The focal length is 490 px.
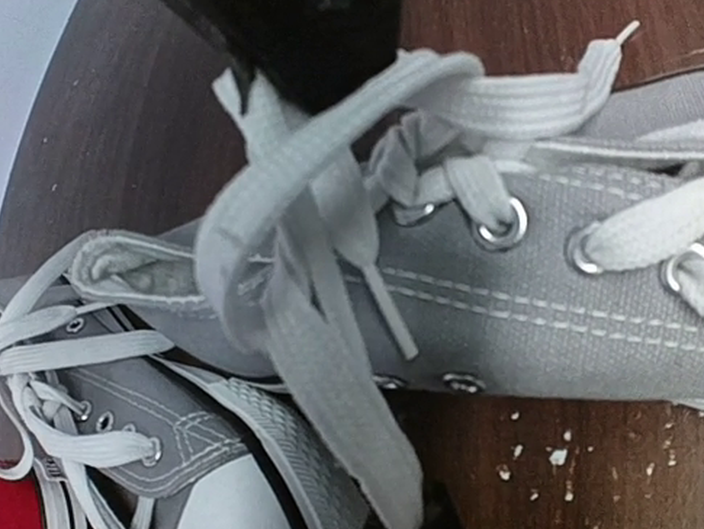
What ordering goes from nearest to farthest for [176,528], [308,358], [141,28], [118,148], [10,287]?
1. [308,358]
2. [176,528]
3. [10,287]
4. [118,148]
5. [141,28]

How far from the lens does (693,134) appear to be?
0.066 metres

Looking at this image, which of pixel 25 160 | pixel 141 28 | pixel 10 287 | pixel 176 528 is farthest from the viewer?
pixel 25 160

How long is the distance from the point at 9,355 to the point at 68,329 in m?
0.027

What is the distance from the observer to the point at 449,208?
0.080 m

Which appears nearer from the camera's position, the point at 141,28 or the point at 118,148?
the point at 118,148

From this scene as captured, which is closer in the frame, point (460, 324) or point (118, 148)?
point (460, 324)

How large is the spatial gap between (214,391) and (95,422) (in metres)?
0.052

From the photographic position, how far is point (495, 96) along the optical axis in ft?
0.237

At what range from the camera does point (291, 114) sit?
0.210ft

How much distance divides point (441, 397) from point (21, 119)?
1.823 ft

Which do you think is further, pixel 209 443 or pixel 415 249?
pixel 209 443

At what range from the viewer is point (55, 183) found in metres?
0.338

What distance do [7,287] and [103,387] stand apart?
0.330 feet

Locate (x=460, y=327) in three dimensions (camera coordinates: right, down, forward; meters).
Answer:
(0.018, 0.011, 0.081)

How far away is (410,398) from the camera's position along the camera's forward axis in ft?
0.459

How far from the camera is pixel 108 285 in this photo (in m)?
0.121

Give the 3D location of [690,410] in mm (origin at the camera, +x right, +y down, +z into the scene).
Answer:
(83, 37, 97)

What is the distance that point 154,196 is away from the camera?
24.2cm

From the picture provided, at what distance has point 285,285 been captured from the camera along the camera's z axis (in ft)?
0.232

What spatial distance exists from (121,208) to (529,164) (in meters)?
0.248

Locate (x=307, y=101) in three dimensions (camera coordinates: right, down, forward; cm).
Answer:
(-0.6, -2.2, 6.4)

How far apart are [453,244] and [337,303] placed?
2.2 cm
